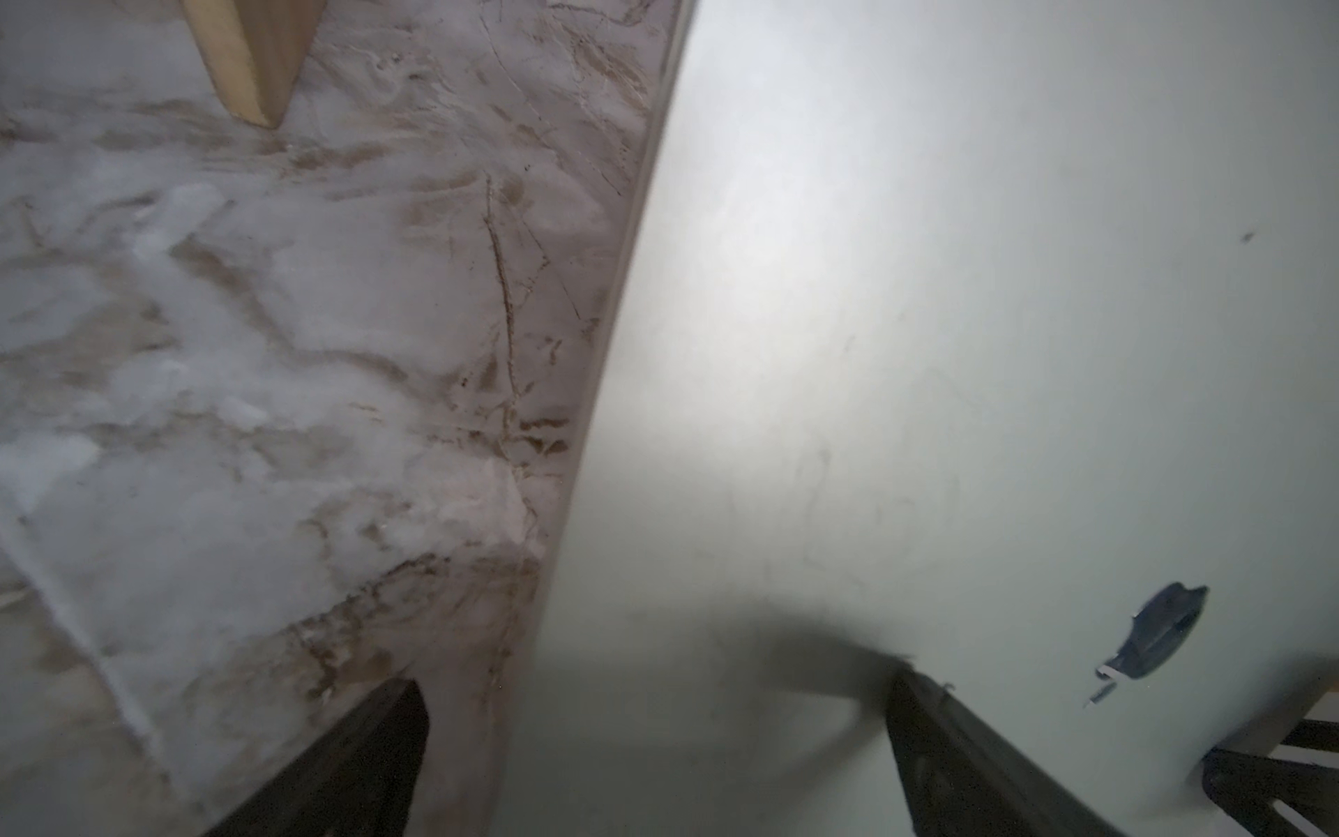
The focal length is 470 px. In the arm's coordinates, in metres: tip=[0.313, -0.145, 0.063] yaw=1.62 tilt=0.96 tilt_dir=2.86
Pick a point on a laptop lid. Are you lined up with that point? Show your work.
Laptop lid: pixel (941, 362)
Going straight down, the gripper lands at: (662, 703)
Gap right in the picture ≈ 0.026 m
Gap up in the picture ≈ 0.049 m
Picture right, in the arm's axes = (cos(yaw), sin(yaw)) = (cos(1.62), sin(1.62)) = (-0.049, 0.999)
Picture up, in the arm's axes = (-sin(yaw), cos(yaw)) = (-0.999, -0.049)
Move = gap right · picture right + gap up · picture up = 0.026 · (-0.049, 0.999) + 0.049 · (-0.999, -0.049) = (-0.050, 0.024) m
Target = tip + move = (0.313, -0.145) + (-0.050, 0.024) = (0.263, -0.121) m
Length of the move = √((-0.050)² + 0.024²) = 0.055 m
Lined up (within 0.02 m)? 0.055 ≥ 0.02, so no
